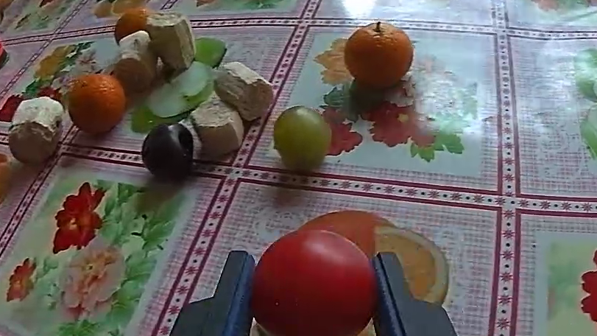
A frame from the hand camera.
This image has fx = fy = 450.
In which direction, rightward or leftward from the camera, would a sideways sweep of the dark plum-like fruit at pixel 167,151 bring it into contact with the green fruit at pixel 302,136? Rightward
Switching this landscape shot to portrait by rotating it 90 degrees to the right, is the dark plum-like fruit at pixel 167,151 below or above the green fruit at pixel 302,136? Above
